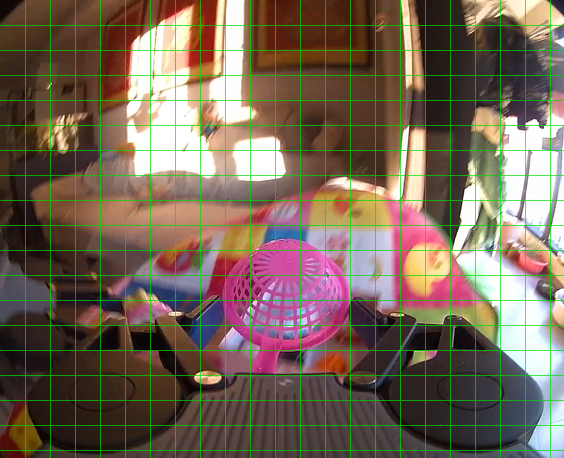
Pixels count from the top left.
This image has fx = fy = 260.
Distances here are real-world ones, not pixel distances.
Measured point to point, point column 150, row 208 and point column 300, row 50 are 1.24 m apart.
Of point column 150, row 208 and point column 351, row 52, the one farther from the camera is point column 150, row 208.
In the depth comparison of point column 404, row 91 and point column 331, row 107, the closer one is point column 404, row 91.
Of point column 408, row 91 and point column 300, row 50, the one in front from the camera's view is point column 408, row 91.
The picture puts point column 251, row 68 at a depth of 1.34 m.
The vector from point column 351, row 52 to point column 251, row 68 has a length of 0.61 m.
